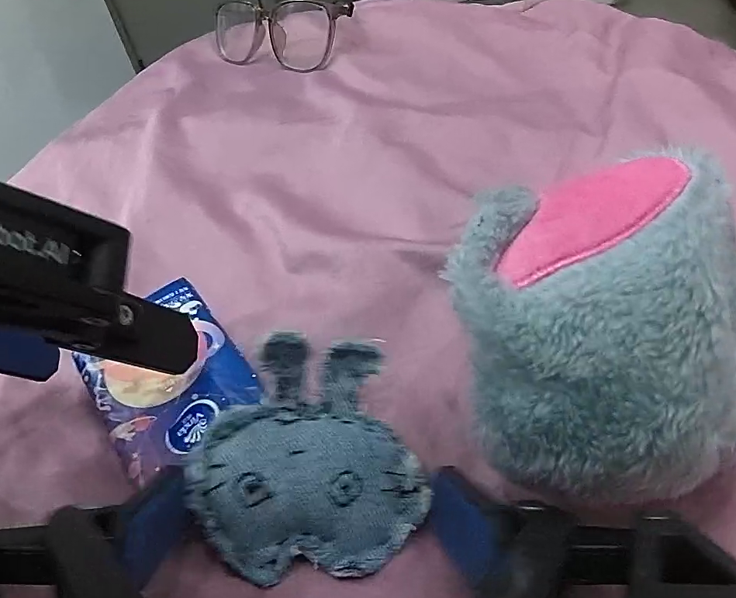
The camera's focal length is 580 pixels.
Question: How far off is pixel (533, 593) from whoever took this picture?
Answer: ~7 cm

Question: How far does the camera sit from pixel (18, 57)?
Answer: ~110 cm

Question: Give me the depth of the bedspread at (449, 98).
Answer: ~29 cm

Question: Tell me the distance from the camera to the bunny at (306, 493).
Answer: ~14 cm

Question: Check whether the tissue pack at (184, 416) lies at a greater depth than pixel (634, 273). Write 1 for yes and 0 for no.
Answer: 1

